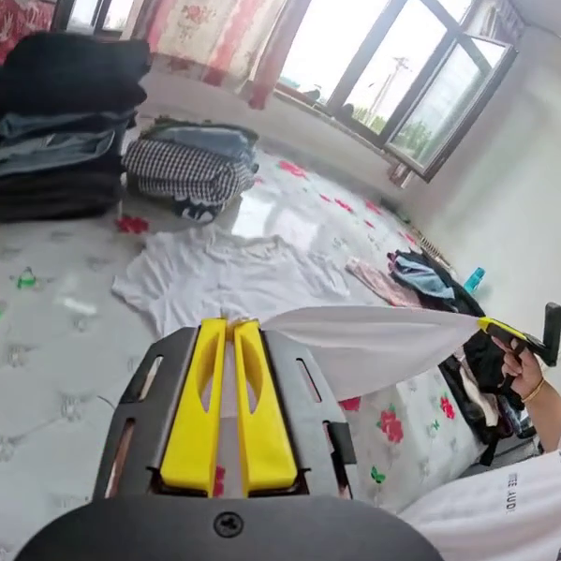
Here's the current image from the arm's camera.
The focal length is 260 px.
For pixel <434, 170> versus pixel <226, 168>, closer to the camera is pixel <226, 168>.
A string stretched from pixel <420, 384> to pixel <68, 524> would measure 798 mm.
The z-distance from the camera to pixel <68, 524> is 27 mm.
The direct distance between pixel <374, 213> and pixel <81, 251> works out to 1781 mm.
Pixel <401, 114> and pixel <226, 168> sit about 2153 mm from each other.
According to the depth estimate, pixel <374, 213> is 1804 mm from the camera.
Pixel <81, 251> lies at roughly 416 mm from the camera.
